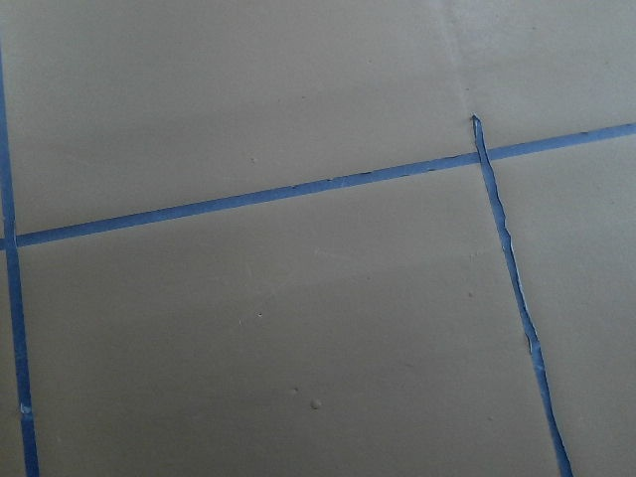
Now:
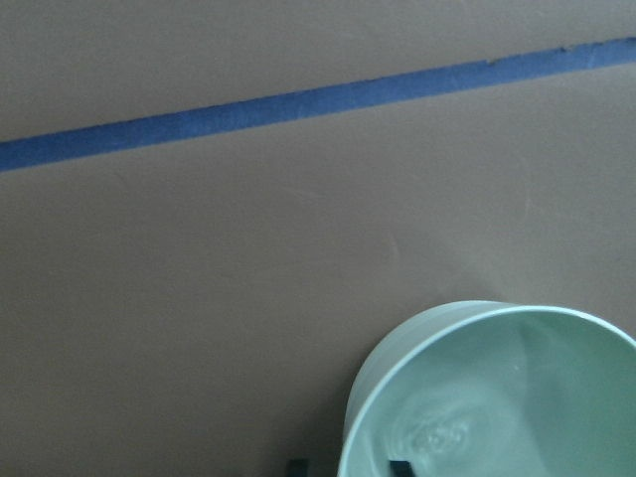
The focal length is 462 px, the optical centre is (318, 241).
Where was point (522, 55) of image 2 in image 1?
[309, 183]
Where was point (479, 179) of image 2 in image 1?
[292, 239]
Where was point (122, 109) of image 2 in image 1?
[129, 211]
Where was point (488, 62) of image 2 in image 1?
[293, 187]
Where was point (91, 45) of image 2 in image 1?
[120, 185]
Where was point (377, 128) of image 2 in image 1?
[241, 216]
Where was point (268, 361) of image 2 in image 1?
[186, 328]
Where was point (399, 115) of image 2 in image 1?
[252, 211]
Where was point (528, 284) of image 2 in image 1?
[322, 292]
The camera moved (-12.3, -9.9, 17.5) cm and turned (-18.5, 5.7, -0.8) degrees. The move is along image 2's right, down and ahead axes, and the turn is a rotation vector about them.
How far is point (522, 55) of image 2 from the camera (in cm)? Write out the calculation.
Same point in image 1: (309, 183)
Lens distortion: small
Without the rotation = (309, 183) rotated by (18.5, -5.7, 0.8) degrees = (261, 17)
Shift in x = 261 - 522 = -261 px
Pixels from centre = 261 - 318 = -57 px
Depth = (focal length * move right - pixels from centre * move ahead) / shift = (462 * (-12.3) - (-57) * 17.5) / (-261) = (-5682.6 - (-997.5)) / (-261) = -4685.1 / (-261) = 18.0 cm
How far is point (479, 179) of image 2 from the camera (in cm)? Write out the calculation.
Same point in image 1: (292, 239)
Lens distortion: small
Without the rotation = (292, 239) rotated by (18.5, -5.7, 0.8) degrees = (243, 82)
Shift in x = 243 - 479 = -236 px
Pixels from centre = 243 - 318 = -75 px
Depth = (focal length * move right - pixels from centre * move ahead) / shift = (462 * (-12.3) - (-75) * 17.5) / (-236) = (-5682.6 - (-1312.5)) / (-236) = -4370.1 / (-236) = 18.5 cm
